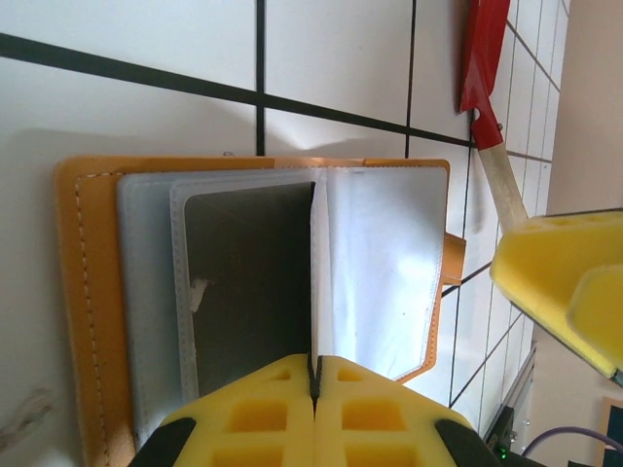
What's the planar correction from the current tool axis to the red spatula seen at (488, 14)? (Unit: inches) 4.1 inches right / 3.5 inches up.
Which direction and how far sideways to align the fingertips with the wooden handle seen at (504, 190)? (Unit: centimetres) 13.1 centimetres right.
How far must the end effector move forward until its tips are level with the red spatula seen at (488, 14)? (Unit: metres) Roughly 0.193 metres.
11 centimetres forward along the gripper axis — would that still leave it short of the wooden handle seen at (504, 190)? Yes.
